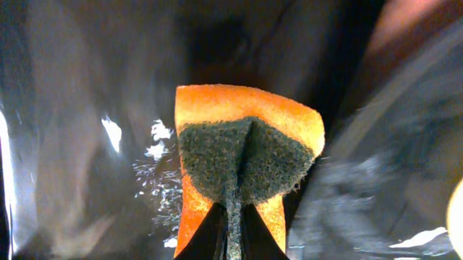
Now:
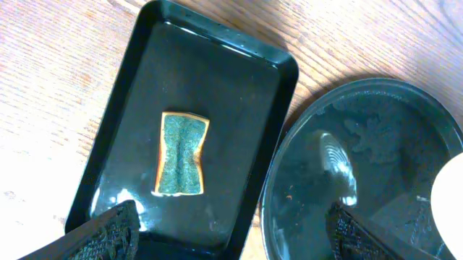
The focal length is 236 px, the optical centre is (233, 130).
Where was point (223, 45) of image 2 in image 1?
out of view
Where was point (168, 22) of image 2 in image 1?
out of view
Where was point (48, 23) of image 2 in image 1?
out of view
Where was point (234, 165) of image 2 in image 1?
hidden
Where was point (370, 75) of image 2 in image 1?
out of view
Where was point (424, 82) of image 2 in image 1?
out of view
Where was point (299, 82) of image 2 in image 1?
out of view
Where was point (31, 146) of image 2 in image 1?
out of view
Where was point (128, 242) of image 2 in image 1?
on the gripper
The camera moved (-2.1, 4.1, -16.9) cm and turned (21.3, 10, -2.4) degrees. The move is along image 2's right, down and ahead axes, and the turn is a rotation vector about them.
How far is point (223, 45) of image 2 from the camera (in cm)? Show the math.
Match in image 1: out of view, so can't triangulate
Estimated depth ≈ 29.3 cm
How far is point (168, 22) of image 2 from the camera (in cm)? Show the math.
Match in image 1: out of view, so can't triangulate
Estimated depth ≈ 27.7 cm
